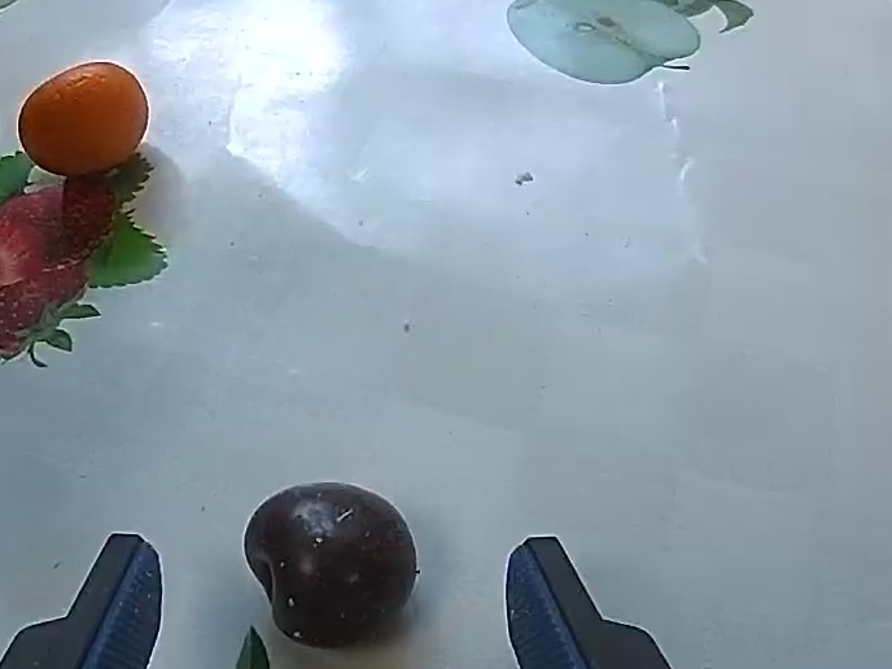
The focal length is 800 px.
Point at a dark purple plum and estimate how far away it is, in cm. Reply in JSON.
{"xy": [332, 560], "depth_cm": 11.9}
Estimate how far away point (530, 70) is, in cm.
21.2
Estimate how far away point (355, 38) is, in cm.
23.4
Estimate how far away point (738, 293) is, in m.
0.159
